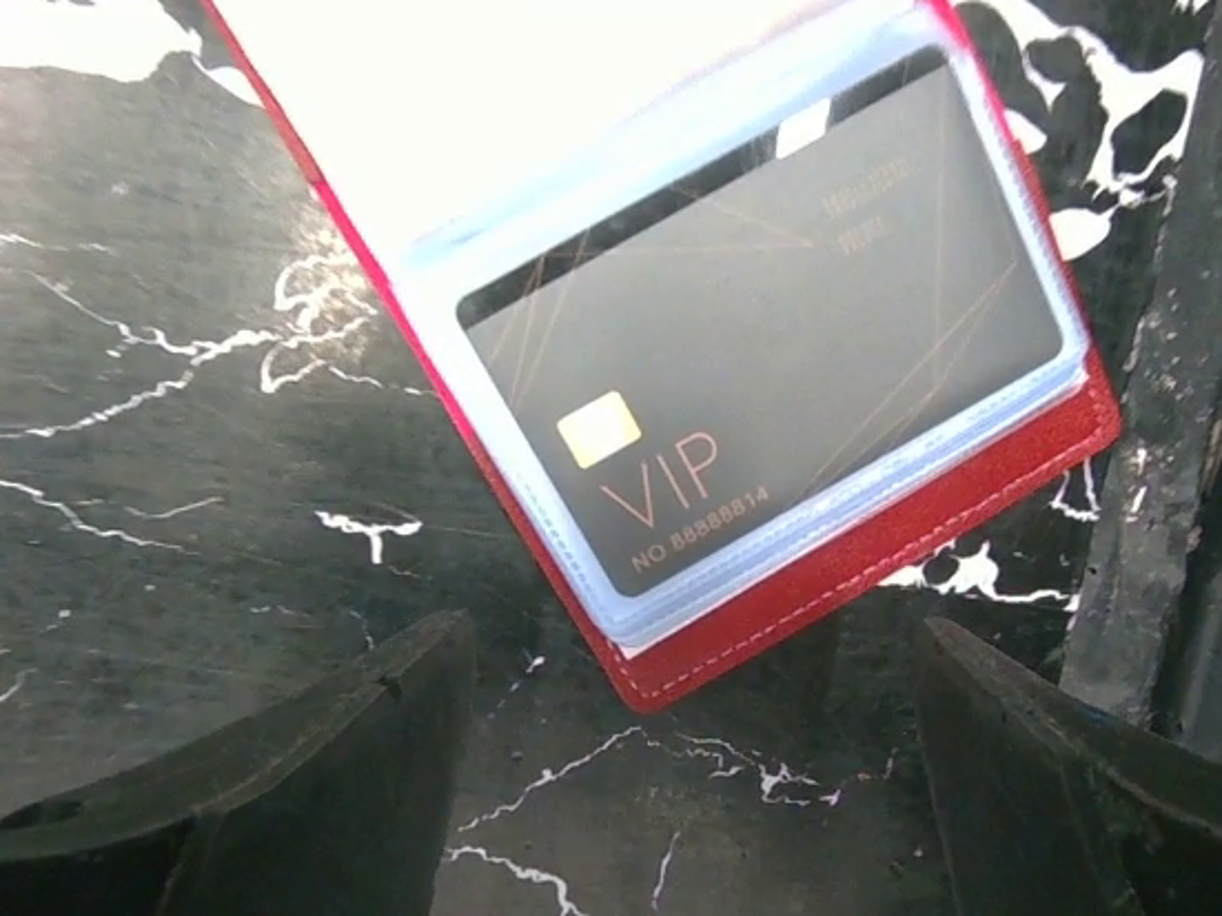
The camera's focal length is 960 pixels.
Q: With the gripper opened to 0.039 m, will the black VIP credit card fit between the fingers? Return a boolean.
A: false
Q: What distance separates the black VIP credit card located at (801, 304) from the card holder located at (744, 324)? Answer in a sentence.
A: Measured in 3D, the distance from the black VIP credit card located at (801, 304) to the card holder located at (744, 324) is 0.010 m.
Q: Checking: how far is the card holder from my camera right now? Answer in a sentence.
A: The card holder sits 0.151 m from the camera.
